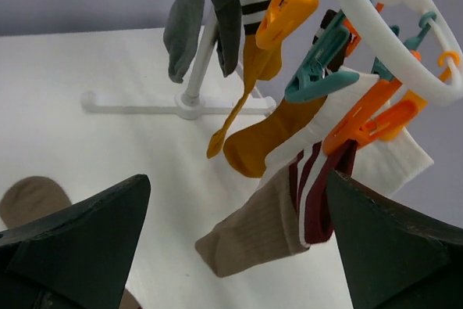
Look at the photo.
Looking at the gripper, is the orange clip seen at (x=290, y=7) off to its left or its right? Use a full sentence.
=> Relative to the gripper, the orange clip seen at (x=290, y=7) is on the right.
Looking at the gripper, is the sock seen at (x=36, y=197) off to its left or its right? Use a full sentence.
=> Relative to the gripper, the sock seen at (x=36, y=197) is on the left.
what's the forward distance to the orange clip seen at (x=290, y=7) from the fingertips along the gripper's pointing direction
I need it in cm. Use a full sentence.
=> The along-axis distance from the fingertips to the orange clip seen at (x=290, y=7) works out to 9.1 cm.
